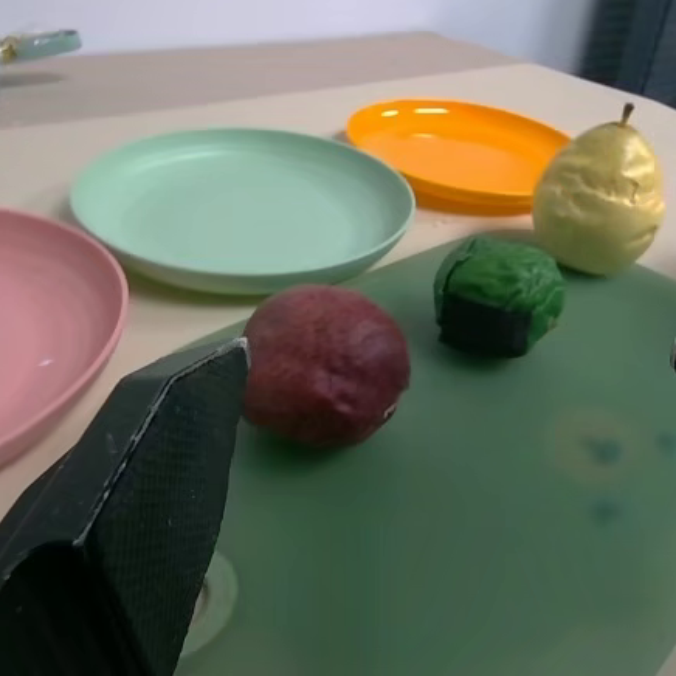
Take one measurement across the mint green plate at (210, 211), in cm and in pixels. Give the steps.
Physical size ≈ 18.7 cm
Endpoints: (73, 211), (413, 211)
Apparent size = 413 - 73 = 340 px
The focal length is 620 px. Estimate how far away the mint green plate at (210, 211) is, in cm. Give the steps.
Depth = focal length × physical size / apparent size = 620 × 18.7 / 340 = 34.1 cm
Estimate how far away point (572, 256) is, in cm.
35.2
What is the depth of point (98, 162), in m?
0.362
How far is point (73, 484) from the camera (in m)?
0.061
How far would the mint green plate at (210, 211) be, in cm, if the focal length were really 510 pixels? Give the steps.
Depth = focal length × physical size / apparent size = 510 × 18.7 / 340 = 28.1 cm
